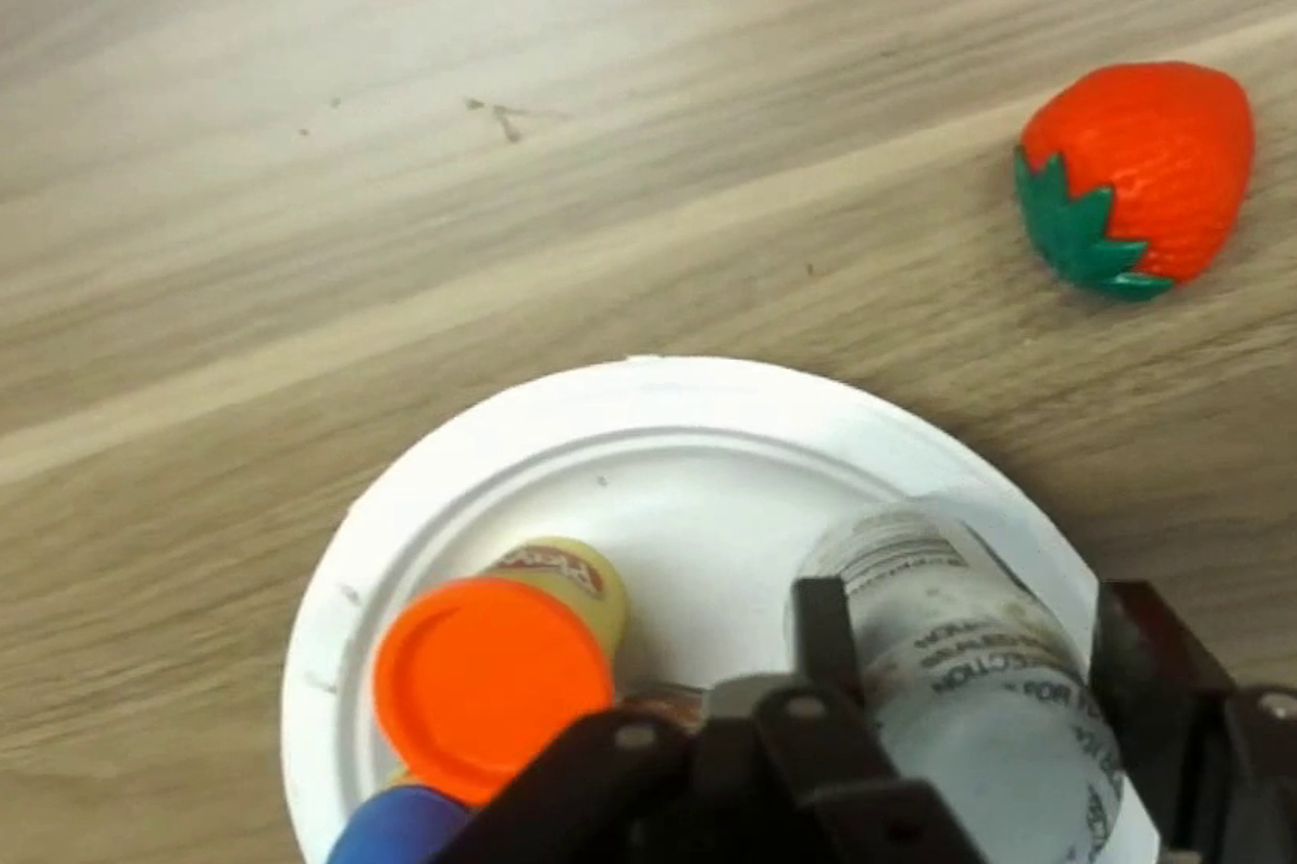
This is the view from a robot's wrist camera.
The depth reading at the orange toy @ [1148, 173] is twenty-one centimetres.
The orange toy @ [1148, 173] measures four centimetres across.
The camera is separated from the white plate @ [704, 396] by twenty-five centimetres.
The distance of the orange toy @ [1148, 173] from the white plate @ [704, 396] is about ten centimetres.
